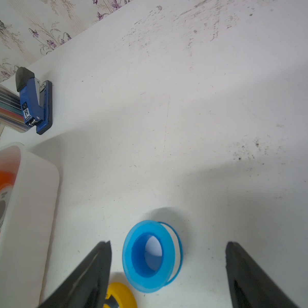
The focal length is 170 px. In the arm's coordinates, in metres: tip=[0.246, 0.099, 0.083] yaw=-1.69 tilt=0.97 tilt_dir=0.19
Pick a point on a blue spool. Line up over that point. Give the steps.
Blue spool: pixel (150, 255)
Going straight down, the gripper lands at: (199, 247)
Offset right in the image ≈ -0.050 m
Offset up in the image ≈ -0.008 m
Image right, in the arm's axes = (cos(yaw), sin(yaw)) = (cos(-1.69), sin(-1.69)) = (-0.119, -0.993)
Image up, in the arm's axes = (-sin(yaw), cos(yaw)) = (0.993, -0.119)
Move = offset right · image right + offset up · image up = -0.050 · (-0.119, -0.993) + (-0.008) · (0.993, -0.119) = (-0.002, 0.051) m
Goal = tip + move = (0.246, 0.099) + (-0.002, 0.051) = (0.244, 0.150) m
Length of the move = √((-0.002)² + 0.051²) = 0.051 m
Lined up already (within 0.02 m)? 0.051 ≥ 0.02, so no
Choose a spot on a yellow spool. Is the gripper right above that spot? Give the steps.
Yellow spool: pixel (121, 296)
Going straight down, the gripper lands at: (199, 247)
Offset right in the image ≈ -0.075 m
Offset up in the image ≈ -0.040 m
Image right, in the arm's axes = (cos(yaw), sin(yaw)) = (cos(-1.69), sin(-1.69)) = (-0.119, -0.993)
Image up, in the arm's axes = (-sin(yaw), cos(yaw)) = (0.993, -0.119)
Move = offset right · image right + offset up · image up = -0.075 · (-0.119, -0.993) + (-0.040) · (0.993, -0.119) = (-0.031, 0.079) m
Goal = tip + move = (0.246, 0.099) + (-0.031, 0.079) = (0.215, 0.178) m
Length of the move = √((-0.031)² + 0.079²) = 0.085 m
Lined up (within 0.02 m)? 0.085 ≥ 0.02, so no
